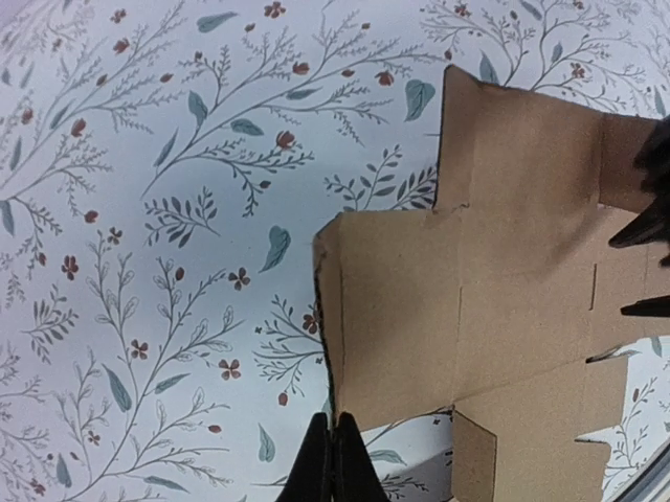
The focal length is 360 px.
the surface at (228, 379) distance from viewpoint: 19.7 cm
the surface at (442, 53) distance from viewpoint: 21.7 cm
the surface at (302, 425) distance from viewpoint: 19.4 cm
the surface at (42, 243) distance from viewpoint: 20.6 cm
